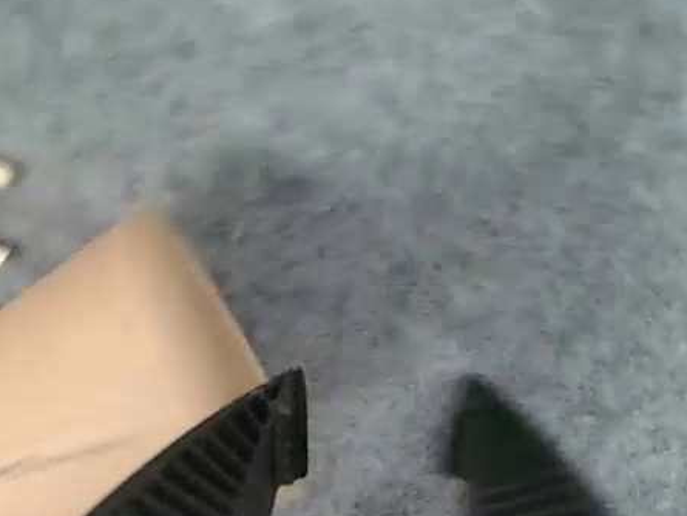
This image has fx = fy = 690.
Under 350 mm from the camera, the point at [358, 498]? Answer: yes
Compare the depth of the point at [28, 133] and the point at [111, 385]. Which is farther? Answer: point at [28, 133]
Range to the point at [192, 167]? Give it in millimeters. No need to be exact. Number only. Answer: 193
